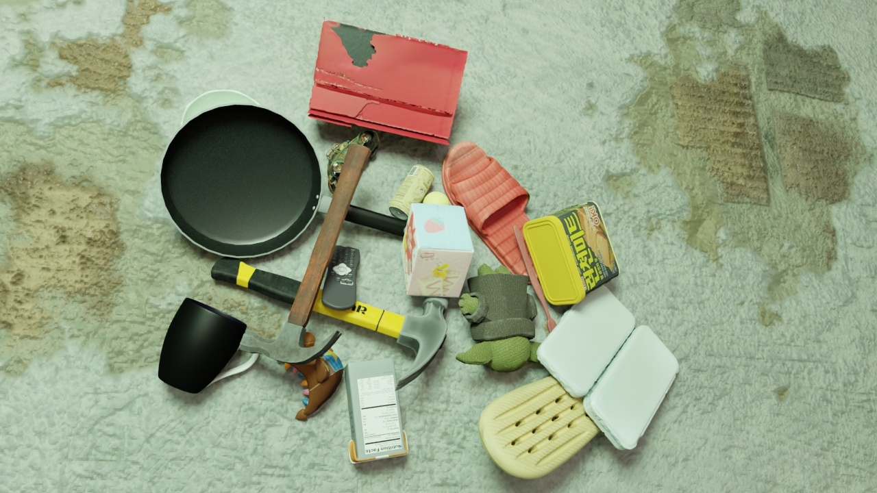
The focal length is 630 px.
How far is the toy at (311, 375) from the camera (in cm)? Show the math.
Edges: (337, 356), (295, 419)
True span ~ 9.9 cm
Span in pixels = sqrt((337 - 295)**2 + (419 - 356)**2) = 76 px
Depth = focal length * true span / span in pixels = 630 * 9.9 / 76 = 82.1 cm
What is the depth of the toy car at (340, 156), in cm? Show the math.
Edges: (327, 179), (378, 134)
True span ~ 10.0 cm
Span in pixels = sqrt((378 - 327)**2 + (179 - 134)**2) = 68 px
Depth = focal length * true span / span in pixels = 630 * 10.0 / 68 = 92.6 cm
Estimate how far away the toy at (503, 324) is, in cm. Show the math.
Edges: (501, 266), (501, 372)
True span ~ 15.0 cm
Span in pixels = 372 - 266 = 106 px
Depth = focal length * true span / span in pixels = 630 * 15.0 / 106 = 89.2 cm
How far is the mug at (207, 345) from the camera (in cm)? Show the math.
Edges: (217, 309), (179, 390)
True span ~ 11.2 cm
Span in pixels = sqrt((217 - 179)**2 + (390 - 309)**2) = 89 px
Depth = focal length * true span / span in pixels = 630 * 11.2 / 89 = 79.3 cm
